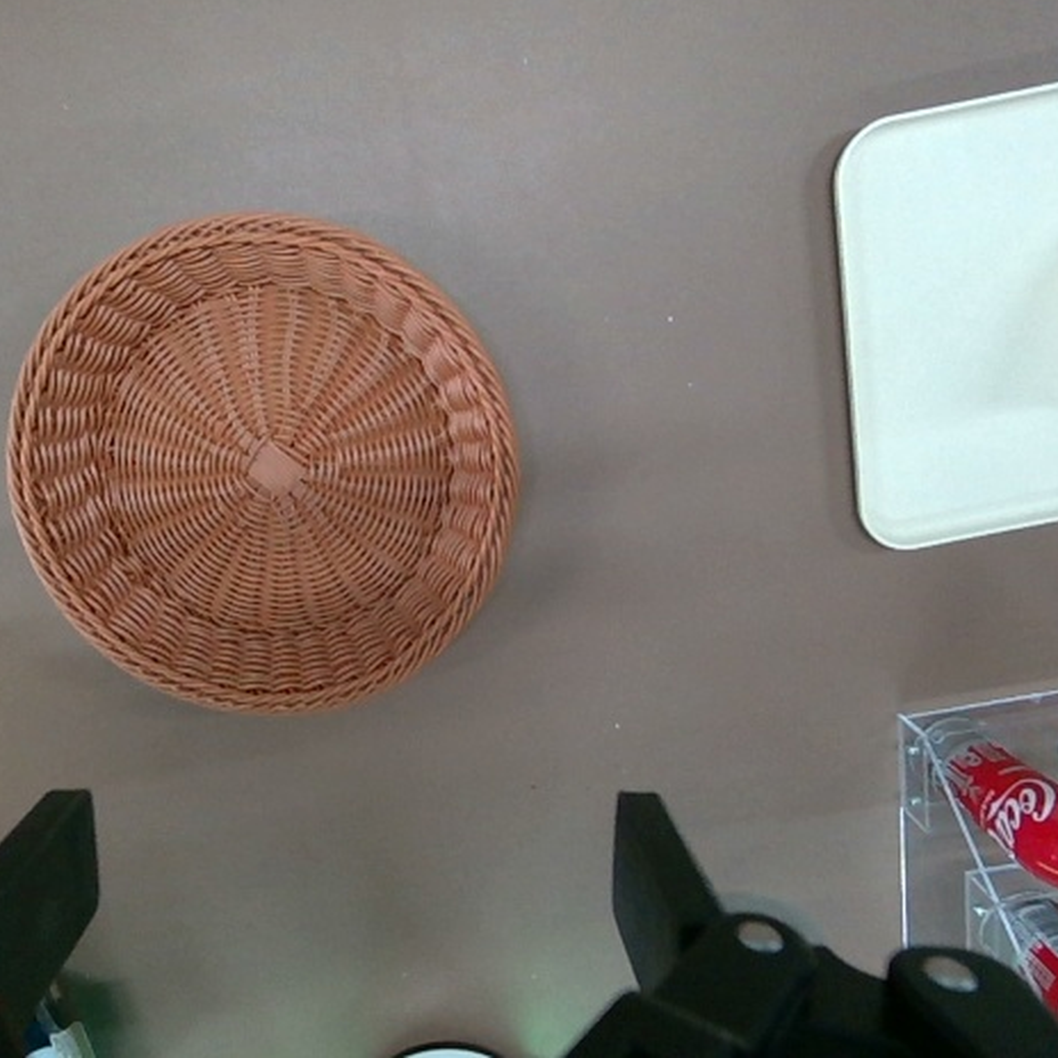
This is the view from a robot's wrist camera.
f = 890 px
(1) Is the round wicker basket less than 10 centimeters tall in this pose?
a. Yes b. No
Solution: a
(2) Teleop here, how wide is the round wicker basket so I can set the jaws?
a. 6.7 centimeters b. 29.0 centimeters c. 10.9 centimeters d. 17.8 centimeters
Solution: b
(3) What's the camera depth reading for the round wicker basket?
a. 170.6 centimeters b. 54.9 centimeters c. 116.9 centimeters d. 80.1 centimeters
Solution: b
